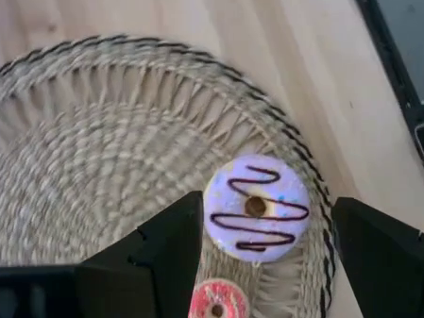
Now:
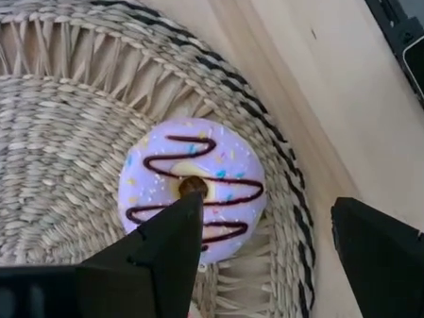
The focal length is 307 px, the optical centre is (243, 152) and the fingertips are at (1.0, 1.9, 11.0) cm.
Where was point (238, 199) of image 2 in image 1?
[291, 218]
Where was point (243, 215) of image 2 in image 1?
[293, 229]
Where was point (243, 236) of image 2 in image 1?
[290, 245]
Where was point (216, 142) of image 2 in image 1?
[280, 175]
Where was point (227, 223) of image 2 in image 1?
[281, 233]
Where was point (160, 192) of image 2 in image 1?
[236, 205]
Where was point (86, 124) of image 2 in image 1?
[177, 146]
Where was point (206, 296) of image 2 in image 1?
[250, 289]
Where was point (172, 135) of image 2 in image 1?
[250, 166]
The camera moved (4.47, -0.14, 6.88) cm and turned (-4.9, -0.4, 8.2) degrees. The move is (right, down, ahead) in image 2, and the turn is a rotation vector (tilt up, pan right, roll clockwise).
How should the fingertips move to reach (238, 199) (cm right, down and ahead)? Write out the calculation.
Match in image 1: (291, 218)
Lens distortion: small
Without the rotation = (291, 218) rotated by (4.9, 0.4, -8.2) degrees = (299, 184)
Shift in x = 299 − 238 = 61 px
Pixels from centre = 299 − 243 = 56 px
Depth = (focal length × move right − pixels from centre × move ahead) / shift = (307 × 4.47 − 56 × 6.88) / 61 = (1372.29 − 385.28) / 61 = 987.01 / 61 = 16.2 cm
Right of the camera = (x − centre x) × depth / focal length = (238 − 243) × 16.2 / 307 = -0.3 cm
Down from the camera = (y − centre y) × depth / focal length = (199 − 152) × 16.2 / 307 = 2.5 cm
From the fingertips = (right, down, depth) − fingertips = (-0.3, 2.5, 16.2) − (1.0, 1.9, 11.0) = (-1.3, 0.6, 5.2) cm
Between the fingers? no
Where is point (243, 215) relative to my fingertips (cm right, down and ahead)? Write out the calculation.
Match in image 1: (293, 229)
Lens distortion: small
Without the rotation = (293, 229) rotated by (4.9, 0.4, -8.2) degrees = (303, 194)
Shift in x = 303 − 243 = 60 px
Pixels from centre = 303 − 243 = 60 px
Depth = (focal length × move right − pixels from centre × move ahead) / shift = (307 × 4.47 − 60 × 6.88) / 60 = (1372.29 − 412.8) / 60 = 959.49 / 60 = 16.0 cm
Right of the camera = (x − centre x) × depth / focal length = (243 − 243) × 16.0 / 307 = 0.0 cm
Down from the camera = (y − centre y) × depth / focal length = (215 − 152) × 16.0 / 307 = 3.3 cm
From the fingertips = (right, down, depth) − fingertips = (0.0, 3.3, 16.0) − (1.0, 1.9, 11.0) = (-1.0, 1.4, 5.0) cm
Between the fingers? no
